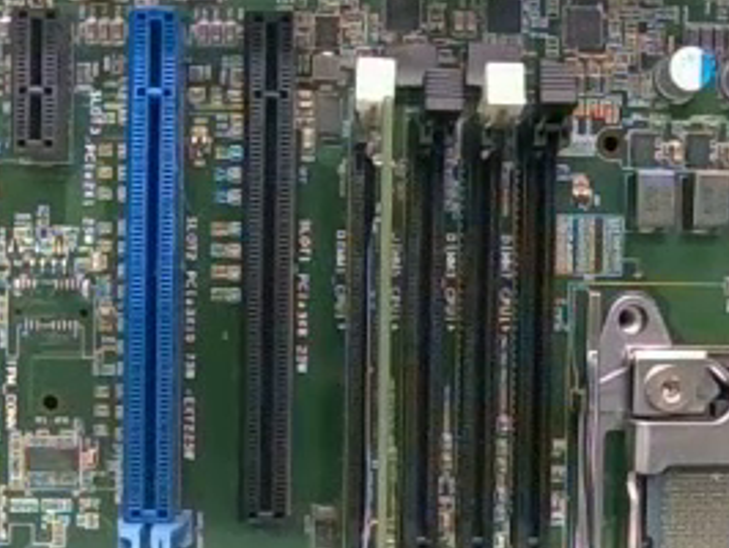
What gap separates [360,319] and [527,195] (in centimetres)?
3.8

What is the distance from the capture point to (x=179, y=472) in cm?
19.7

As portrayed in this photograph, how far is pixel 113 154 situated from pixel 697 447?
0.12m

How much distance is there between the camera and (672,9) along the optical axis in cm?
20.5

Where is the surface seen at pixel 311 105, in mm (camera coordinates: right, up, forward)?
(-10, 31, 201)

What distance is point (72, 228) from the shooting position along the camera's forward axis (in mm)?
198

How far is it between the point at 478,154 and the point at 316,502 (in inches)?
2.78

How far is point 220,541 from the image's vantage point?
197mm

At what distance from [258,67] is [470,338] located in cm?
6.3

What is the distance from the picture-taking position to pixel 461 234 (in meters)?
0.20

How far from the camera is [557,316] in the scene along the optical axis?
0.20 m

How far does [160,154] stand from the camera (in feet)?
0.64

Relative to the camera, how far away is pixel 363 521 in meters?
0.20

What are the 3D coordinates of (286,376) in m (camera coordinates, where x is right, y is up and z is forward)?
(-0.014, -0.019, 0.197)

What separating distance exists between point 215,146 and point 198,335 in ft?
0.12

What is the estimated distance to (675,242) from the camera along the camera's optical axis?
20.4 cm

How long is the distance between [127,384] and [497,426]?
6.8cm

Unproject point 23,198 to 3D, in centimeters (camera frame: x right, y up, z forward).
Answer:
(-6.3, 1.4, 19.8)
